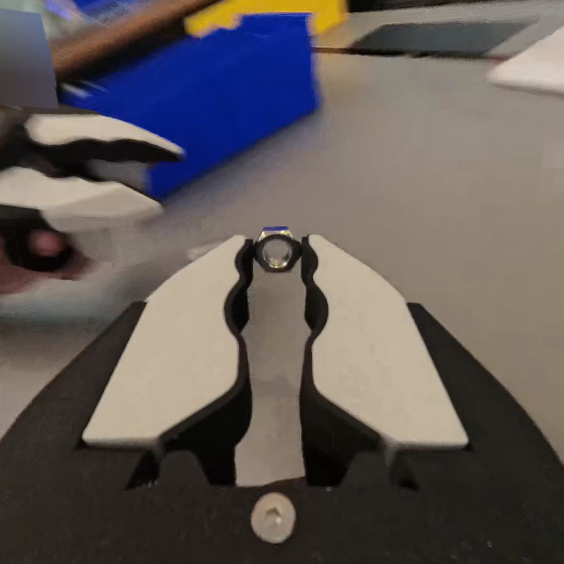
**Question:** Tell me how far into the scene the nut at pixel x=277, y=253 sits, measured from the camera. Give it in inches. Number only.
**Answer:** 5.2

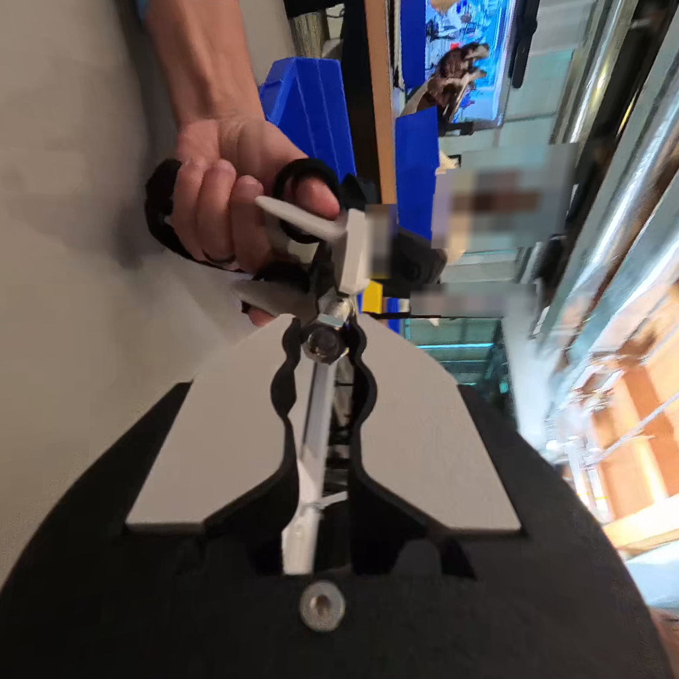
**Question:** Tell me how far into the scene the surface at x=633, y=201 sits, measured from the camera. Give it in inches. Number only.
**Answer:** 136.7

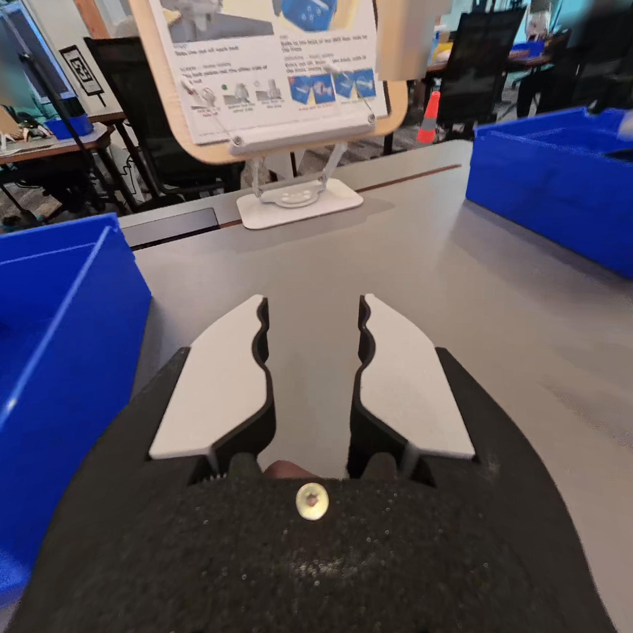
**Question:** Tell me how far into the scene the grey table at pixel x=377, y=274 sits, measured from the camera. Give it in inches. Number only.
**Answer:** 13.2

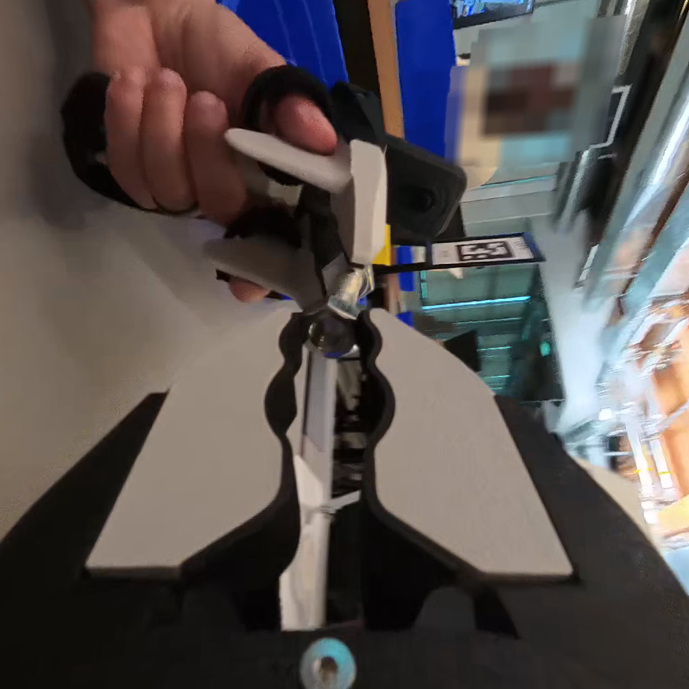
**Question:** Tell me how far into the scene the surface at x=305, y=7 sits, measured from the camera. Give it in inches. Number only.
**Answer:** 17.8

